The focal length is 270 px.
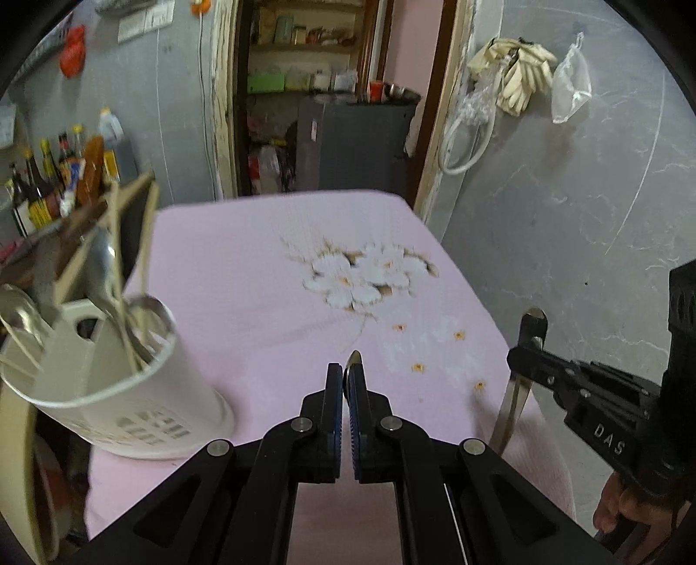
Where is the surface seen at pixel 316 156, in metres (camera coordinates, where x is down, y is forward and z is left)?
(-0.673, 1.092, 0.125)

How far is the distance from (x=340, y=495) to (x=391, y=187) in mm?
1365

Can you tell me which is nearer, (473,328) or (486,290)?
(473,328)

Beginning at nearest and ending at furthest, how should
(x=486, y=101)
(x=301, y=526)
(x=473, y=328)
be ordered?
(x=301, y=526) → (x=473, y=328) → (x=486, y=101)

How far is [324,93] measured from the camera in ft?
4.745

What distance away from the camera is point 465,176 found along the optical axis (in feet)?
2.769

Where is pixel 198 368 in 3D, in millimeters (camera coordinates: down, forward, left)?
(65, 230, 143)

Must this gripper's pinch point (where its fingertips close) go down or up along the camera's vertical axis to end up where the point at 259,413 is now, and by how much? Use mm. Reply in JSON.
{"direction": "down", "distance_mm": 61}

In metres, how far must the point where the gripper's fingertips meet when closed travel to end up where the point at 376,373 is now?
0.127

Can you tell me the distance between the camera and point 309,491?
0.168 m

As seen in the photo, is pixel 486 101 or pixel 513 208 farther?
pixel 513 208

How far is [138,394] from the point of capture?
0.319ft

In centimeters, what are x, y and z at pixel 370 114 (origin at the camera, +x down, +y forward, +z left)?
(-82.7, 95.5, -11.7)

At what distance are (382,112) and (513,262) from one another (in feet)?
2.776

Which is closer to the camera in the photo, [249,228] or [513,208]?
[249,228]

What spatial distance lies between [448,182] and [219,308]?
91.3 cm

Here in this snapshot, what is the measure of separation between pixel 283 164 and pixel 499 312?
1541 millimetres

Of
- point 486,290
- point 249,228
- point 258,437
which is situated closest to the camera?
point 258,437

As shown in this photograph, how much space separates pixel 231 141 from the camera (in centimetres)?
63.9

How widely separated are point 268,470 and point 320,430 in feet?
0.077

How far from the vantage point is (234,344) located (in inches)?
10.04

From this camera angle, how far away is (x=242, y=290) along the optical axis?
30.5 cm

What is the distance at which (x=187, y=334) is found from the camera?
0.831ft

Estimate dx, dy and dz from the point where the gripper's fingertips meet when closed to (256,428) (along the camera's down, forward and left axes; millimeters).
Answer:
(72, 71, 74)

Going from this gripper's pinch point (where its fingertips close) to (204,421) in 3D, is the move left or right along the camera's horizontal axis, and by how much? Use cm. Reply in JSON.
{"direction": "left", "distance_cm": 9.8}

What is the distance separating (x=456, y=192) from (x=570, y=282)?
1.861ft

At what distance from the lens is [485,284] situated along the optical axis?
85.3 centimetres
